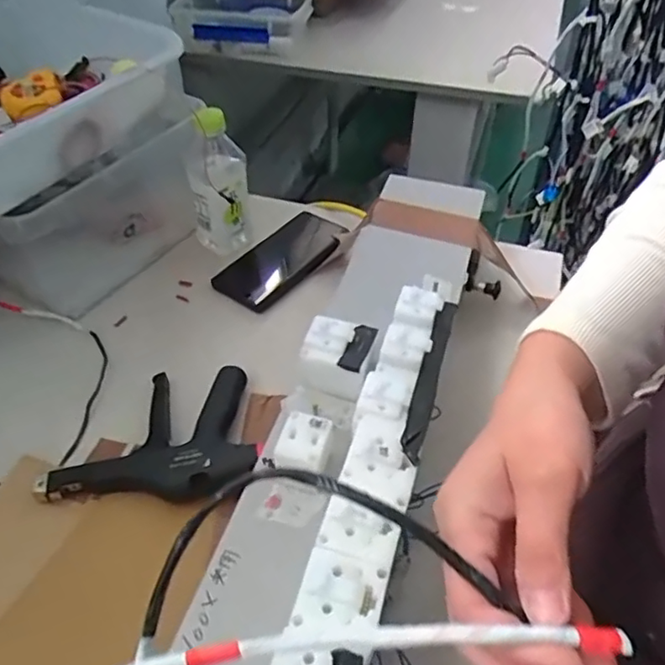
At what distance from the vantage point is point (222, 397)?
53.4cm

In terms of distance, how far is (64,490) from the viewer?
474 millimetres

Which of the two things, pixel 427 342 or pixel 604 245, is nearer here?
pixel 604 245

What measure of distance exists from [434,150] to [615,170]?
1.103 feet

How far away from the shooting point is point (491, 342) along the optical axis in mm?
618

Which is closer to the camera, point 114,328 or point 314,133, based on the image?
point 114,328

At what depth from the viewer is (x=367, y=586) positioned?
1.069 feet

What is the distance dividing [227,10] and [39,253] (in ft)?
2.795

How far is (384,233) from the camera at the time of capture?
600 millimetres

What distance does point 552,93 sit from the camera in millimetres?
1035

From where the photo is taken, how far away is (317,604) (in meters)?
0.318

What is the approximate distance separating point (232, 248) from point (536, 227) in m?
0.686

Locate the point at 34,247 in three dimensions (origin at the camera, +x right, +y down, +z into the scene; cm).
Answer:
(-27.9, -8.0, 55.0)

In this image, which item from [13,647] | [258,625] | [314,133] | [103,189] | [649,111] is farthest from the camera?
[314,133]

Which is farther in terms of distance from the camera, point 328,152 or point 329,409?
point 328,152

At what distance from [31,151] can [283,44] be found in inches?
32.17

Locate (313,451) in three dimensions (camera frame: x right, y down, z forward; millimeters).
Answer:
(-12, 78, 387)

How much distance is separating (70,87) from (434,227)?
1.294 feet

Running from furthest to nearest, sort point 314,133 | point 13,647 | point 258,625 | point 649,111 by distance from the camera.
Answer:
point 314,133 > point 649,111 > point 13,647 > point 258,625

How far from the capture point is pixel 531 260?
0.706 m

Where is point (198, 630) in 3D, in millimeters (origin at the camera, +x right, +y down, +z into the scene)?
(-78, 173, 344)

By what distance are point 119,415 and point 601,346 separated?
0.415 m

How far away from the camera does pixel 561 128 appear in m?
1.029
